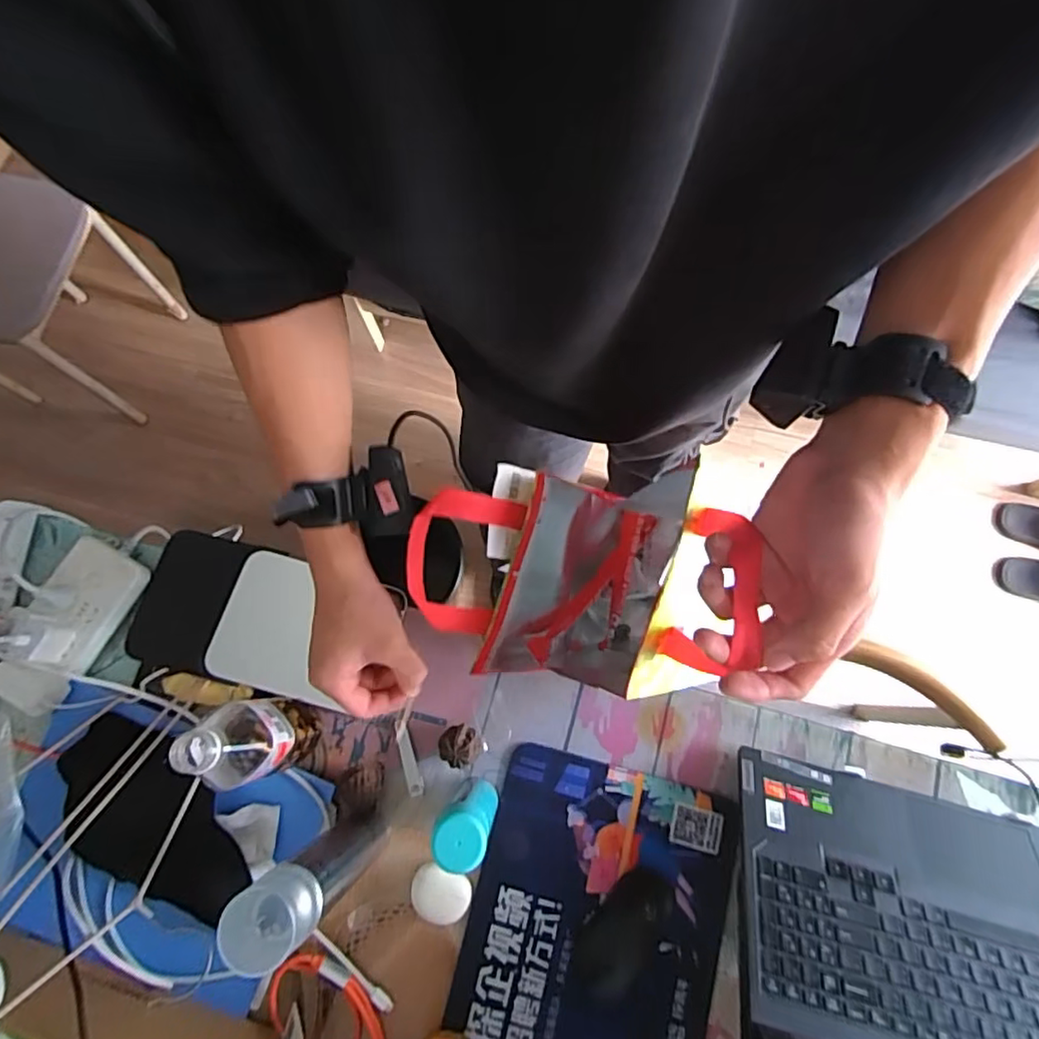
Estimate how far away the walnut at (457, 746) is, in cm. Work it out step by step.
Edge pixels: (460, 723), (460, 769)
True size ≈ 4.8 cm
Size in the image = 769 - 723 = 46 px
Focal length ≈ 620 px
Distance from the camera = focal length * true size / size in the image = 620 * 4.8 / 46 = 64.7 cm
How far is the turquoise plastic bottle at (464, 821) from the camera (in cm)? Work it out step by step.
Edge pixels: (478, 779), (452, 874)
True size ≈ 8.9 cm
Size in the image = sqrt((478 - 452)^2 + (874 - 779)^2) = 98 px
Distance from the camera = focal length * true size / size in the image = 620 * 8.9 / 98 = 56.3 cm
